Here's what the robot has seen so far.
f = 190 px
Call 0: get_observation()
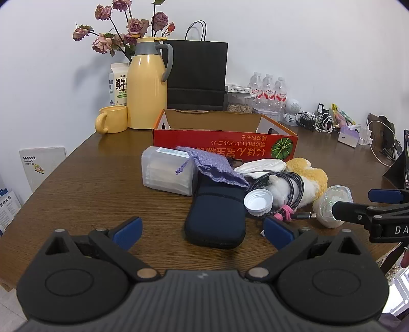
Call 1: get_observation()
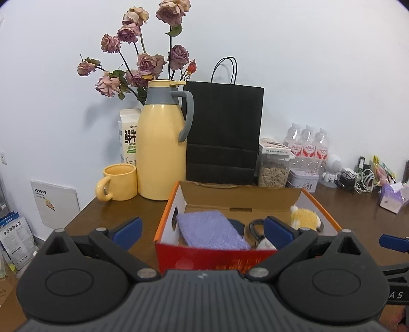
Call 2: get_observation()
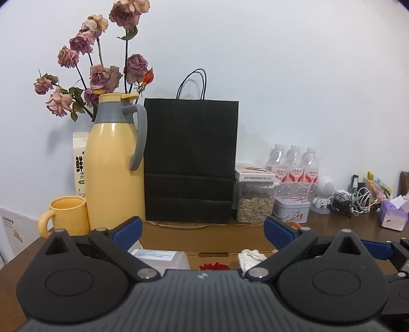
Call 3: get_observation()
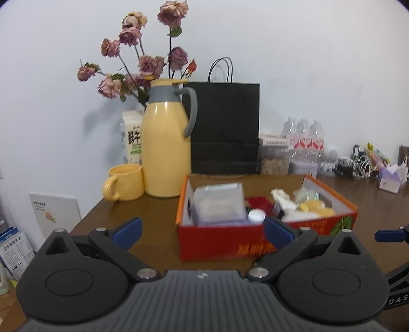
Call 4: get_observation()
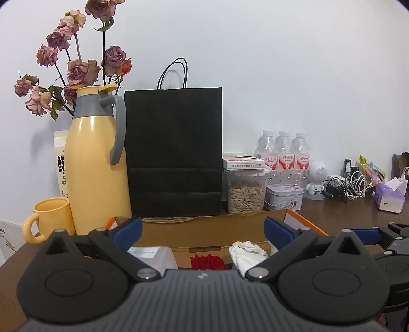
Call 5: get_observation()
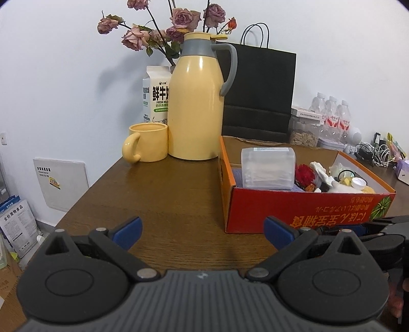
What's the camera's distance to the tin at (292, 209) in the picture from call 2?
19.7 inches.

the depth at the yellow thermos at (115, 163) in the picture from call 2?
13.5 inches.

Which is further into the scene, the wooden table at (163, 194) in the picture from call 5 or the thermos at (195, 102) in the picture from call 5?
The thermos.

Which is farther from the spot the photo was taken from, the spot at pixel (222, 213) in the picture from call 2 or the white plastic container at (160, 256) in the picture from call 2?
The spot at pixel (222, 213) in the picture from call 2.

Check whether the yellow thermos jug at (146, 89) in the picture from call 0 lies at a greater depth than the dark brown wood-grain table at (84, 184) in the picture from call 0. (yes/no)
Yes.

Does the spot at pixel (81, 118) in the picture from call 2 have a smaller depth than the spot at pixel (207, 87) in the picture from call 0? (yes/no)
Yes.

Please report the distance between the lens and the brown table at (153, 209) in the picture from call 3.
17.5 inches.

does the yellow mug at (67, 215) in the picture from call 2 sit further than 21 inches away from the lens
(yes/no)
No.

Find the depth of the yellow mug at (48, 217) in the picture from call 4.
11.2 inches.

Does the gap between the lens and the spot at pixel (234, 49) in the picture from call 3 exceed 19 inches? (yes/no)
Yes.

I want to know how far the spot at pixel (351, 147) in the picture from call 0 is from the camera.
26.0 inches.

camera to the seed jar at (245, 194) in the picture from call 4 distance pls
19.1 inches.

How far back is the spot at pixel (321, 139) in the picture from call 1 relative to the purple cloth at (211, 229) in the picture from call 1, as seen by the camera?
12.0 inches.

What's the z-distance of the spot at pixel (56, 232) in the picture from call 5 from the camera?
2.9 inches.

